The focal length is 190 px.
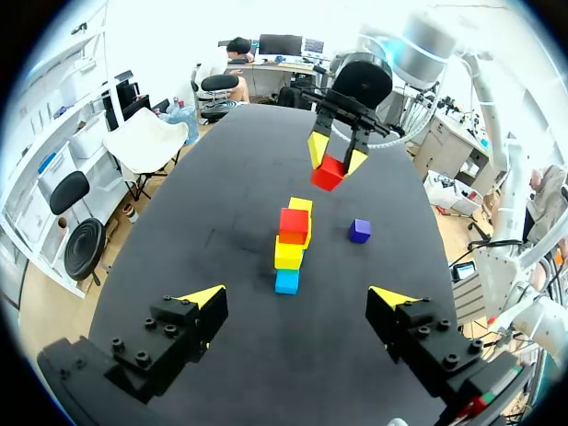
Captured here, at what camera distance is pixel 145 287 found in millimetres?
247

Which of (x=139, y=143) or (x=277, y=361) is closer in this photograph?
(x=277, y=361)

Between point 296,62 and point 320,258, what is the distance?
2806mm

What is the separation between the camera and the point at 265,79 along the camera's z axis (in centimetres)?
247.7

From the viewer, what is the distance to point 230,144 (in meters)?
0.508

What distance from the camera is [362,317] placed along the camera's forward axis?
9.77 inches

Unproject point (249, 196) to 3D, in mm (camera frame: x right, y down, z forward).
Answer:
(-69, -34, 388)

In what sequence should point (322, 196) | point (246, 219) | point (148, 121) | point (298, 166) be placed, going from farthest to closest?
point (148, 121), point (298, 166), point (322, 196), point (246, 219)

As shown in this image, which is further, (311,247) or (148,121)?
(148,121)

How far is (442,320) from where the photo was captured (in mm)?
48

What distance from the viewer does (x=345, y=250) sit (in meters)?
0.323

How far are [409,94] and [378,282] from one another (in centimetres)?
260.8

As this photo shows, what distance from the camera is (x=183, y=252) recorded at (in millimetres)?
298

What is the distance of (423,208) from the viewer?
40.9cm

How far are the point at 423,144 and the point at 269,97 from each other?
2.337 m

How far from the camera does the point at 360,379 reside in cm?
18.4

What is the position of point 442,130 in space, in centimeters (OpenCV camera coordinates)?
(153.9, -84.3, 130.3)

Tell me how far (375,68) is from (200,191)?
383 mm

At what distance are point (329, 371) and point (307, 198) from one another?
0.319 meters

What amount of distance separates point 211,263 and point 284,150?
347 mm

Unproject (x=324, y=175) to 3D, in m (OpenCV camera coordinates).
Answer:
(0.047, -0.044, 0.221)

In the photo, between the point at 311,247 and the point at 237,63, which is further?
the point at 237,63

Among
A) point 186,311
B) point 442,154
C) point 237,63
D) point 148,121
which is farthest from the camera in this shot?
point 237,63
